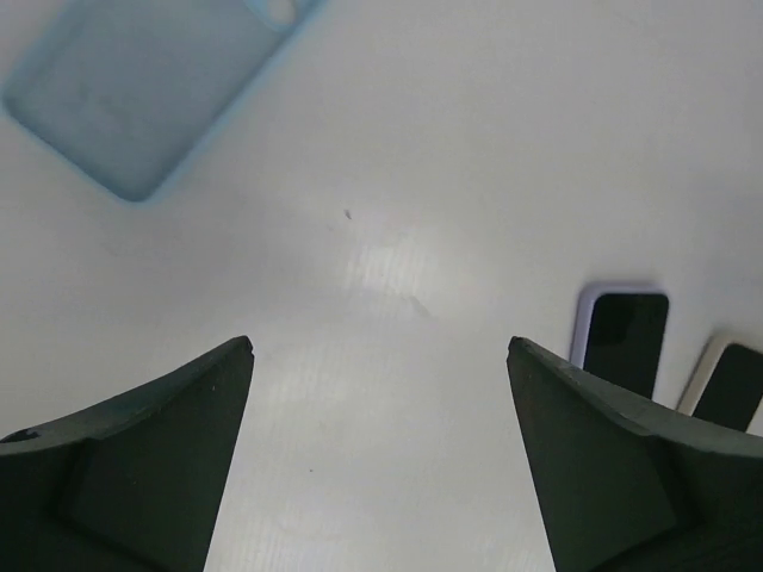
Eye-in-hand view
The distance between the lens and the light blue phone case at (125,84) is 23.2cm.
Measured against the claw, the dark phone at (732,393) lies right.
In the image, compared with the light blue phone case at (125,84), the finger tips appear lower.
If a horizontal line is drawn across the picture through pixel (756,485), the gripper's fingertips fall above it.
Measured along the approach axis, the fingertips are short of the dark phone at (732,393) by 9.6cm.
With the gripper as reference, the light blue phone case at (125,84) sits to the left.
